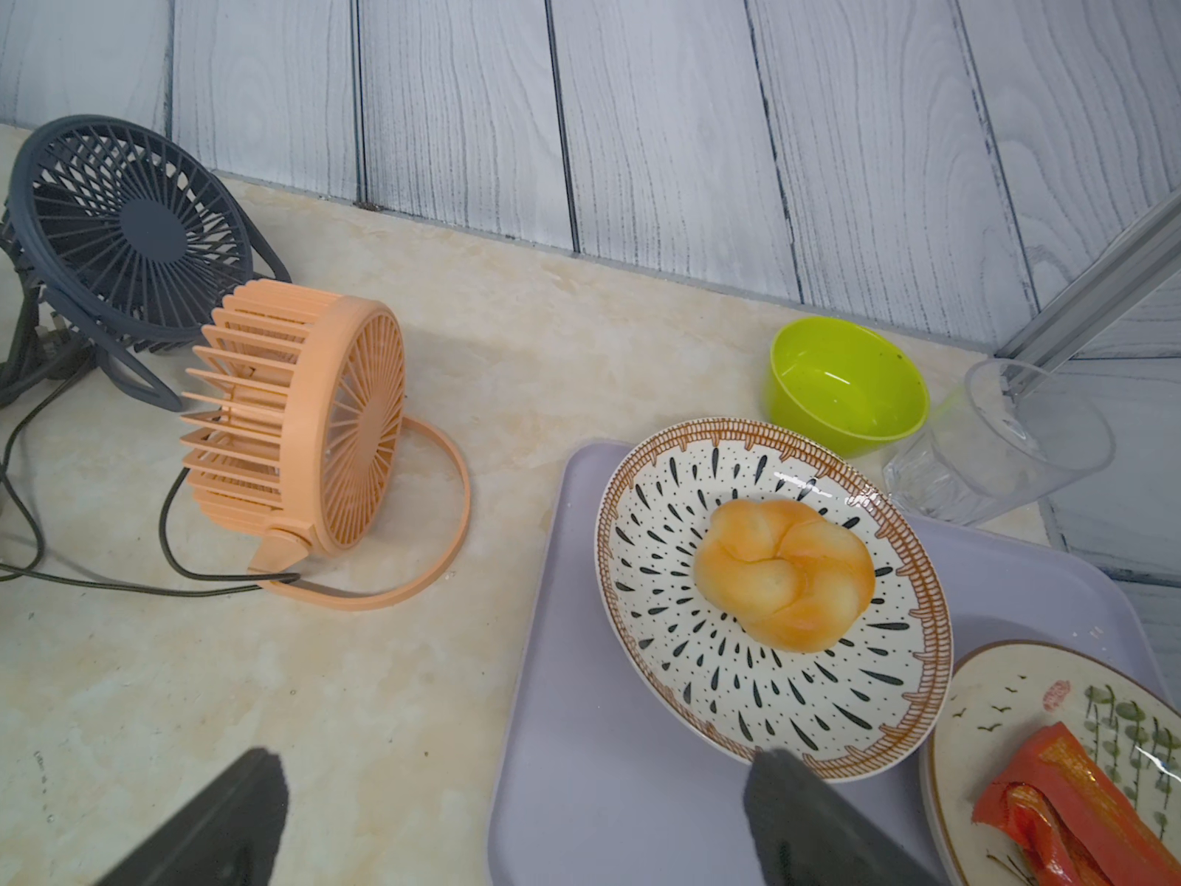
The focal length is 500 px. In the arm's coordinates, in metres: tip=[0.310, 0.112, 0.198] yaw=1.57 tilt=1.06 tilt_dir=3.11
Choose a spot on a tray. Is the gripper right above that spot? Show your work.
Tray: at (582, 766)
Where the gripper would land: (498, 803)
Gap right in the picture ≈ 0.043 m
Gap up in the picture ≈ 0.016 m
Picture right, in the arm's axes = (cos(yaw), sin(yaw)) = (cos(1.57), sin(1.57)) = (0.001, 1.000)
Picture up, in the arm's axes = (-sin(yaw), cos(yaw)) = (-1.000, 0.001)
Move = gap right × picture right + gap up × picture up = 0.043 × (0.001, 1.000) + 0.016 × (-1.000, 0.001) = (-0.016, 0.043) m
Target = tip + move = (0.310, 0.112) + (-0.016, 0.043) = (0.294, 0.155) m
Distance to move = √((-0.016)² + 0.043²) = 0.046 m
Lined up (within 0.02 m)? 0.046 ≥ 0.02, so no
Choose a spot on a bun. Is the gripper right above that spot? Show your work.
Bun: at (782, 574)
Where the gripper would land: (498, 803)
Gap right in the picture ≈ 0.152 m
Gap up in the picture ≈ 0.100 m
Picture right, in the arm's axes = (cos(yaw), sin(yaw)) = (cos(1.57), sin(1.57)) = (0.001, 1.000)
Picture up, in the arm's axes = (-sin(yaw), cos(yaw)) = (-1.000, 0.001)
Move = gap right × picture right + gap up × picture up = 0.152 × (0.001, 1.000) + 0.100 × (-1.000, 0.001) = (-0.100, 0.152) m
Target = tip + move = (0.310, 0.112) + (-0.100, 0.152) = (0.210, 0.264) m
Distance to move = √((-0.100)² + 0.152²) = 0.182 m
Lined up (within 0.02 m)? 0.182 ≥ 0.02, so no
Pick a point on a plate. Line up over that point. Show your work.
Plate: at (660, 614)
Where the gripper would land: (498, 803)
Gap right in the picture ≈ 0.093 m
Gap up in the picture ≈ 0.089 m
Picture right, in the arm's axes = (cos(yaw), sin(yaw)) = (cos(1.57), sin(1.57)) = (0.001, 1.000)
Picture up, in the arm's axes = (-sin(yaw), cos(yaw)) = (-1.000, 0.001)
Move = gap right × picture right + gap up × picture up = 0.093 × (0.001, 1.000) + 0.089 × (-1.000, 0.001) = (-0.089, 0.093) m
Target = tip + move = (0.310, 0.112) + (-0.089, 0.093) = (0.221, 0.205) m
Distance to move = √((-0.089)² + 0.093²) = 0.129 m
Lined up to begin with (within 0.02 m)? 0.129 ≥ 0.02, so no
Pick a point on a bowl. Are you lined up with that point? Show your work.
Bowl: at (844, 385)
Where the gripper would land: (498, 803)
Gap right in the picture ≈ 0.268 m
Gap up in the picture ≈ 0.266 m
Picture right, in the arm's axes = (cos(yaw), sin(yaw)) = (cos(1.57), sin(1.57)) = (0.001, 1.000)
Picture up, in the arm's axes = (-sin(yaw), cos(yaw)) = (-1.000, 0.001)
Move = gap right × picture right + gap up × picture up = 0.268 × (0.001, 1.000) + 0.266 × (-1.000, 0.001) = (-0.266, 0.268) m
Target = tip + move = (0.310, 0.112) + (-0.266, 0.268) = (0.044, 0.380) m
Distance to move = √((-0.266)² + 0.268²) = 0.378 m
Lined up (within 0.02 m)? 0.378 ≥ 0.02, so no
